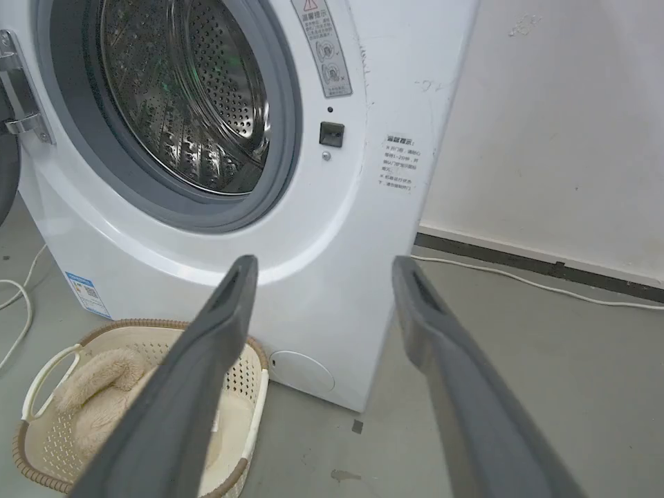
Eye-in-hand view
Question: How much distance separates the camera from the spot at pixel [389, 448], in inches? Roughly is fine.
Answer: about 22 in

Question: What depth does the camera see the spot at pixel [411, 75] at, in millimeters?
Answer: about 255 mm

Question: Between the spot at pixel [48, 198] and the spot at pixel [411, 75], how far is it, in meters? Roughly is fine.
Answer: about 0.55 m

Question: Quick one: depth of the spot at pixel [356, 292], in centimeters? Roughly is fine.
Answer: about 40 cm

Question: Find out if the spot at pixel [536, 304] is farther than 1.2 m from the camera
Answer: no

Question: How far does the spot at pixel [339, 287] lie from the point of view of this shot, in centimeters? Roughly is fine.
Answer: about 41 cm

